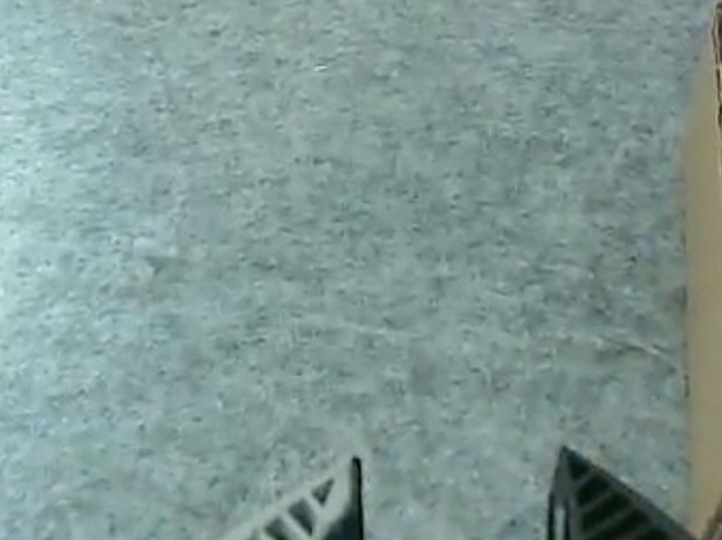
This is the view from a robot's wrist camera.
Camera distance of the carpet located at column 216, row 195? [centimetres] ~31.0 cm.
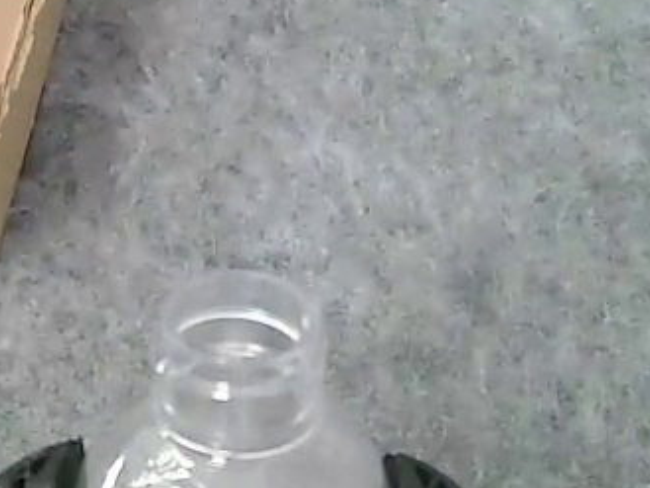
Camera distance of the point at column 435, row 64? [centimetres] ~26.6 cm.
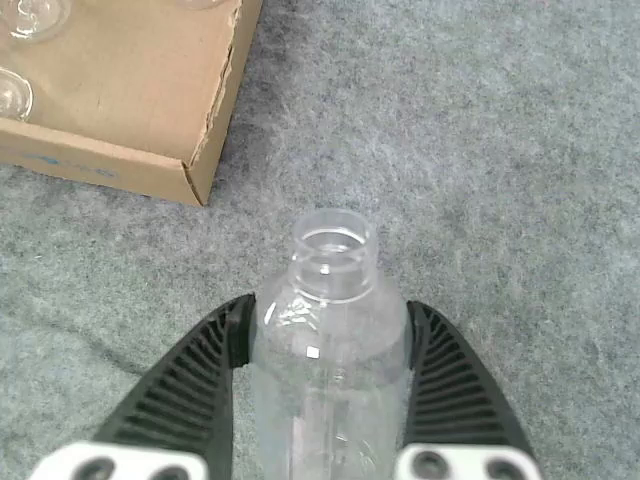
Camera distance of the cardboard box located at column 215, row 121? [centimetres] ~18.3 cm.
